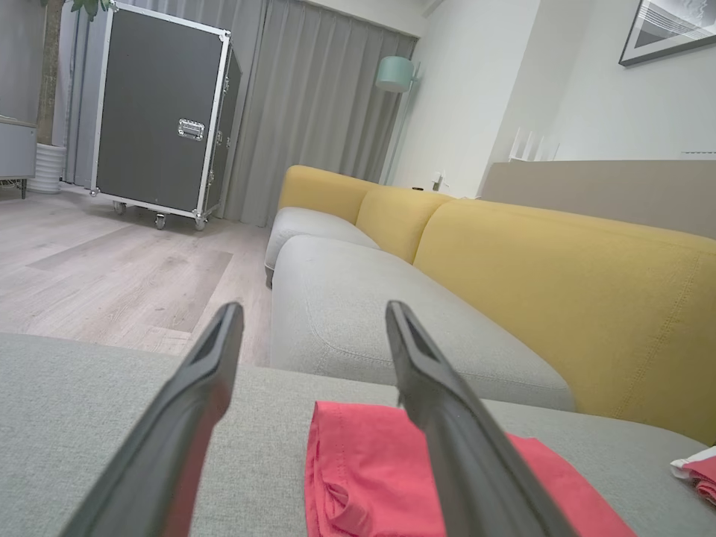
pixel (14, 159) distance from lens:
1.94 m
closest to lens, pixel (178, 257) or pixel (172, 189):
pixel (178, 257)
pixel (164, 156) depth estimate:
2.22 m
